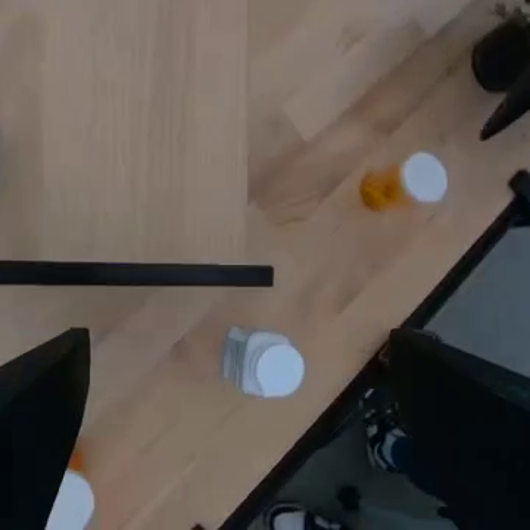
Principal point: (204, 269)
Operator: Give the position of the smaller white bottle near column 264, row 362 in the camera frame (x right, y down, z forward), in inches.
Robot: (1.8, 2.7, 13.9)
